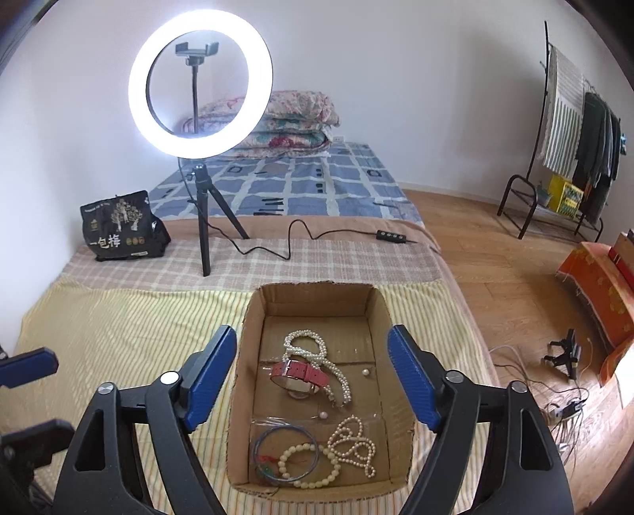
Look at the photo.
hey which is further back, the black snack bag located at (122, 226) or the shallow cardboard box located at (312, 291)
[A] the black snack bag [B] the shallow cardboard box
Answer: [A] the black snack bag
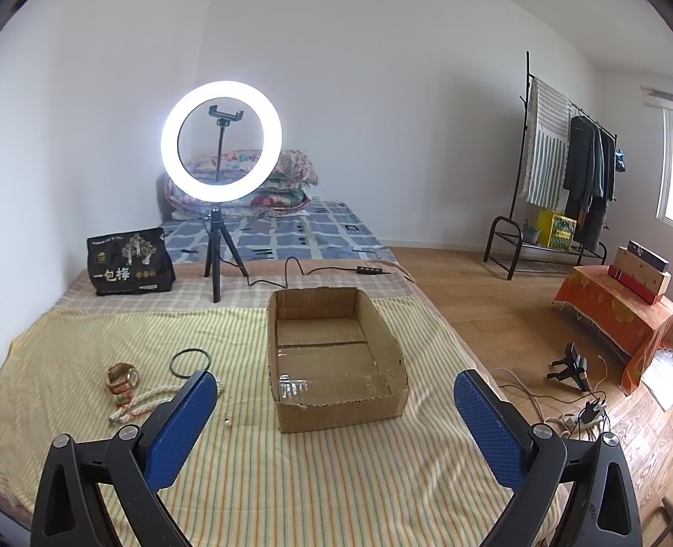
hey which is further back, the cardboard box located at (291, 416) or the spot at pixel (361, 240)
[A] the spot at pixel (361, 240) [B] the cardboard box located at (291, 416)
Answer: [A] the spot at pixel (361, 240)
